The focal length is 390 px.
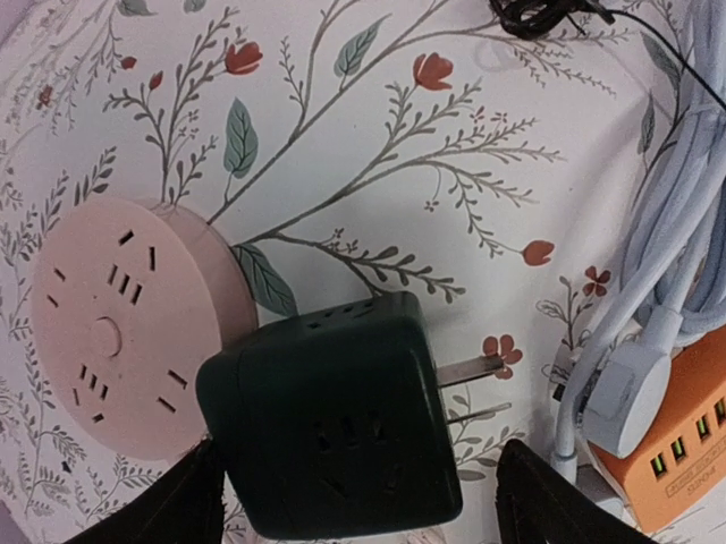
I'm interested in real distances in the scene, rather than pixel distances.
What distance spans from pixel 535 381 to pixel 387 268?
0.070m

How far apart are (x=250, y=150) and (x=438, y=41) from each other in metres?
0.081

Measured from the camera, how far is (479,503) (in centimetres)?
13.4

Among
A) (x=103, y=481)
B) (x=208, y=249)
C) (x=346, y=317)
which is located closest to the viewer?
(x=346, y=317)

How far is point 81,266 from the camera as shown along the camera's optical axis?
11.7 cm

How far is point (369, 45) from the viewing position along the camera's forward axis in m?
0.127

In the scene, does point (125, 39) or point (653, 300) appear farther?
point (125, 39)

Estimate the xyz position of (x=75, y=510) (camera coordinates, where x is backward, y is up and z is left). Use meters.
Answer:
(-0.168, -0.159, 0.184)

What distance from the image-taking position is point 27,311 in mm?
159

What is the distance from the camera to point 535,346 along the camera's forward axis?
5.03 inches

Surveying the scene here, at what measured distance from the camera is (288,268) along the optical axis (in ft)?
0.450

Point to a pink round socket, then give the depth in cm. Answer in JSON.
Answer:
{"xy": [114, 329], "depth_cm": 11.7}

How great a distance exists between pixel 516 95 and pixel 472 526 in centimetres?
17.4

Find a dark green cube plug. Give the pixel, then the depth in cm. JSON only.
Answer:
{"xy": [329, 419], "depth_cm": 7.9}

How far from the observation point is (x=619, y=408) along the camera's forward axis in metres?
0.089

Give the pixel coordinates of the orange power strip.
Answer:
(681, 442)

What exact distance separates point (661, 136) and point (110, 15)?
0.260 m

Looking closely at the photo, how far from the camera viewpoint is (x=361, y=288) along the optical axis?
13.4 centimetres

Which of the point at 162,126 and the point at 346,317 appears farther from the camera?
the point at 162,126

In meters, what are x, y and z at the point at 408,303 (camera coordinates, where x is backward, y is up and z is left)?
(-0.110, -0.011, -0.014)
